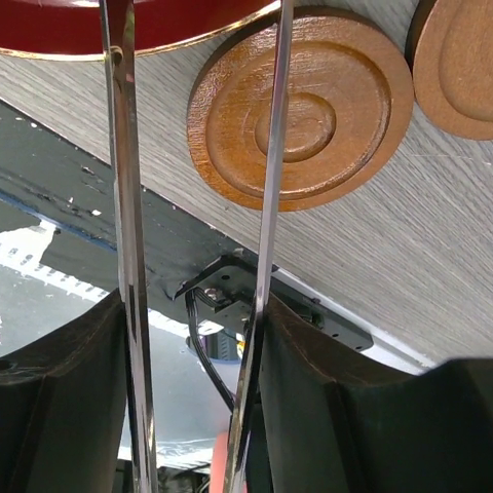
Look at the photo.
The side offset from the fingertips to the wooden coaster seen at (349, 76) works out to 6.8 centimetres to the right.
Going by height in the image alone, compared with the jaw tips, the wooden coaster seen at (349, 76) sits higher.
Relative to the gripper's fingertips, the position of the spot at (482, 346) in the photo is lower.
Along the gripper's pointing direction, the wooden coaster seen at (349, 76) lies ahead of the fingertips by 9.0 centimetres.
